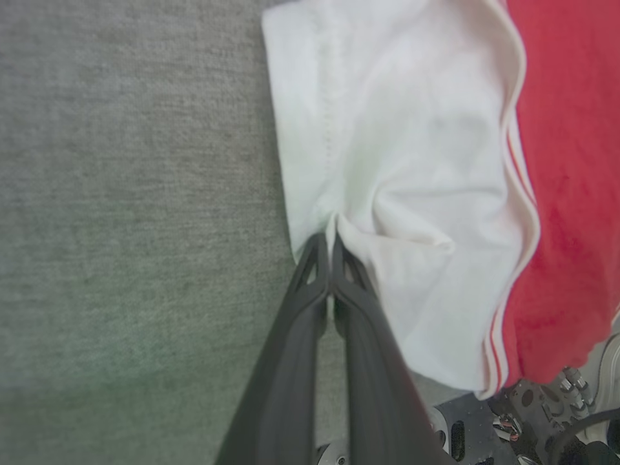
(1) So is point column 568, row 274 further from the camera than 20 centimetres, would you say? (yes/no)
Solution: no
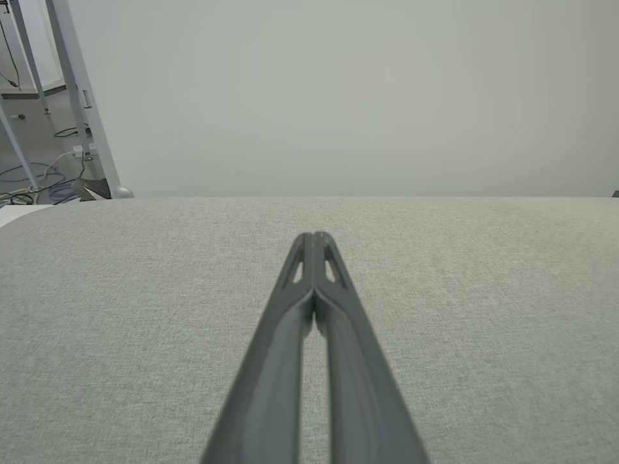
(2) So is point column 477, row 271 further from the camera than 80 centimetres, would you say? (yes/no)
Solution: no
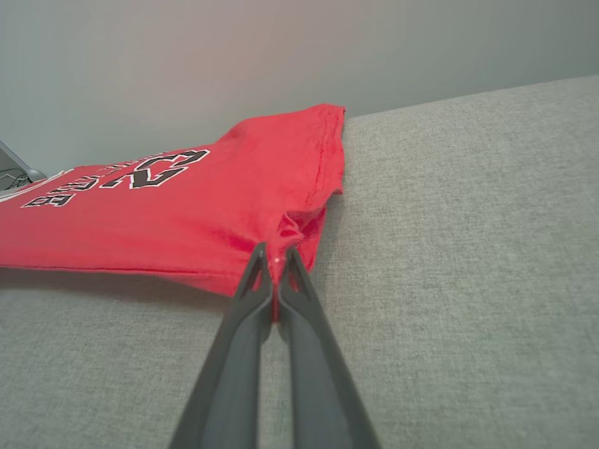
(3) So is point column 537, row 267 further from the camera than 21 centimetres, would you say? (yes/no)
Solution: no
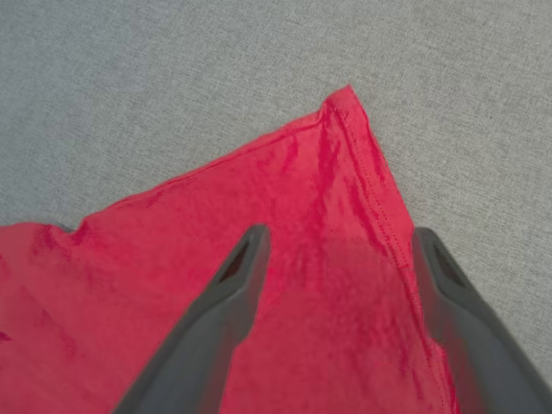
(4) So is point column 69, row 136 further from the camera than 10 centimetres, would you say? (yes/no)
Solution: yes
